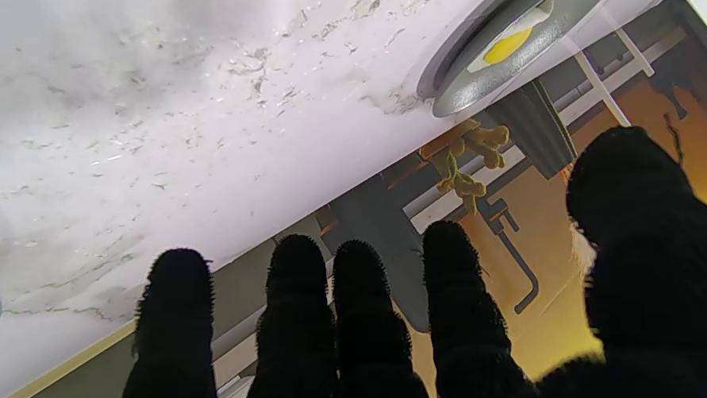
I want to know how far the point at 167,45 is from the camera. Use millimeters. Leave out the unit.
138
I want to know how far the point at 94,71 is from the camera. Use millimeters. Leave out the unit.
128
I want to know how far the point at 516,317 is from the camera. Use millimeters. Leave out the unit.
628
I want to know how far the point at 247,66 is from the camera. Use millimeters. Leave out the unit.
174
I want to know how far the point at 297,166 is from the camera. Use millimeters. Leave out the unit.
332
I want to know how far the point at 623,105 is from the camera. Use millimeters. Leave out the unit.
820
